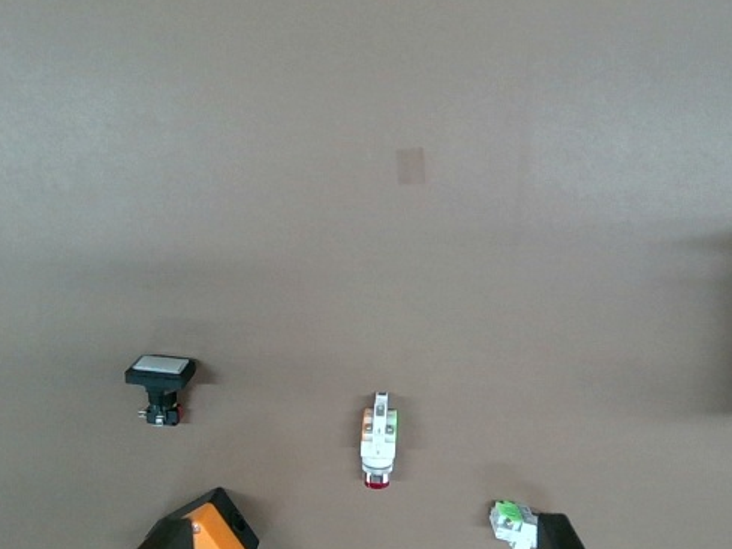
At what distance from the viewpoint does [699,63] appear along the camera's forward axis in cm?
47.1

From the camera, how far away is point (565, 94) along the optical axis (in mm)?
480

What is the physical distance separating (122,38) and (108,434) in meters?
0.34

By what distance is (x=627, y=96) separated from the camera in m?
0.48

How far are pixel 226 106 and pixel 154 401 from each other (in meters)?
0.26

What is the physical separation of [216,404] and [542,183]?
35.1 centimetres

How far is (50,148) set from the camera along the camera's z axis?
0.51 metres

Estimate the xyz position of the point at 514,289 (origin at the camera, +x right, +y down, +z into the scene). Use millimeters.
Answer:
(131, 14, 504)

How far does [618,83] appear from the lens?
477 millimetres

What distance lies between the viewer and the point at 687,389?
50.8 cm

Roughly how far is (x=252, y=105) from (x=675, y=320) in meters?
0.41

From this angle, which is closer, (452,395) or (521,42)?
(521,42)

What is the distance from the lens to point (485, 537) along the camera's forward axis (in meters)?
0.54

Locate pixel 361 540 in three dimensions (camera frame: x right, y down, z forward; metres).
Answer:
(-0.004, 0.257, 0.545)

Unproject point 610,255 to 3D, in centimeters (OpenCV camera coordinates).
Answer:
(21.4, -1.7, 49.6)

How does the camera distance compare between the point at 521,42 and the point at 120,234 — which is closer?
the point at 521,42

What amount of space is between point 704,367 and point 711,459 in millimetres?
93

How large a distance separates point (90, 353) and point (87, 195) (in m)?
0.14

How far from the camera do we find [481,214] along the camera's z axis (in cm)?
49.7

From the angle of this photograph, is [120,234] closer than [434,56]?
No

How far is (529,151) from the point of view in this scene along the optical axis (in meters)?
0.49
